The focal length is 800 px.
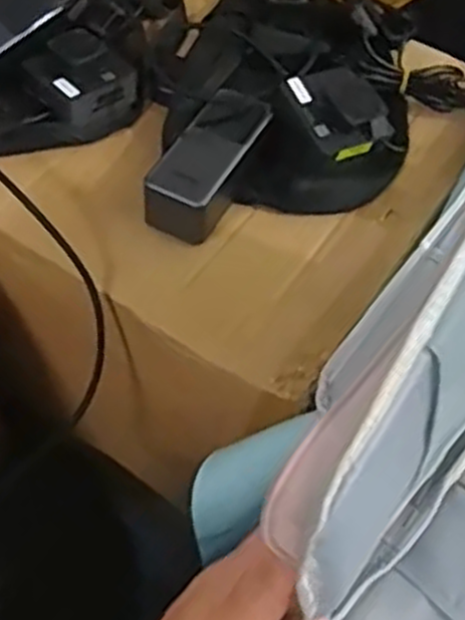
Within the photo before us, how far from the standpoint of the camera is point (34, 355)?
29.70 inches

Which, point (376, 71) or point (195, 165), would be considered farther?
point (376, 71)

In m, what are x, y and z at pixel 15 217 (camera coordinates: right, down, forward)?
(-0.172, -0.074, 0.626)

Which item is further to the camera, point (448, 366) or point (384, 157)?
point (384, 157)

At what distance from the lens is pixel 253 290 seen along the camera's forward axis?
1.983 ft

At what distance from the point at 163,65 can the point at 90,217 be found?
189mm

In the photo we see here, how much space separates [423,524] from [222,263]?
0.807 ft

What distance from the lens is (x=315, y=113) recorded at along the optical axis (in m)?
0.639

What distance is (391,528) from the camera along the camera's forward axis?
0.459 metres

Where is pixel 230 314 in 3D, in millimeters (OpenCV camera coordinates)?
(-2, 3, 592)

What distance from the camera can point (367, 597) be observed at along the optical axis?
0.446m

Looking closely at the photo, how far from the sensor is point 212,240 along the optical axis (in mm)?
626

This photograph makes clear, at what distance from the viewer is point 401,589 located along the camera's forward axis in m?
0.447

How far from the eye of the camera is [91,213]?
63.0 centimetres

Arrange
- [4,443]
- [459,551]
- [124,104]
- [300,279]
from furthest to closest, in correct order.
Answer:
[4,443]
[124,104]
[300,279]
[459,551]

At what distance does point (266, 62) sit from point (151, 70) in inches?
4.18

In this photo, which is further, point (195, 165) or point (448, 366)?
point (195, 165)

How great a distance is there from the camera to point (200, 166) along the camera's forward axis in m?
0.624

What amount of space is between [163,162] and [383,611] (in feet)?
1.142

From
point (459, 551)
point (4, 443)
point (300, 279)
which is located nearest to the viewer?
point (459, 551)

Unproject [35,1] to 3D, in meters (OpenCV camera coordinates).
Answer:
(-0.173, -0.271, 0.674)

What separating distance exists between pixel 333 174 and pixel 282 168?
0.042 metres

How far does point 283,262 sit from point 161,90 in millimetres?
213
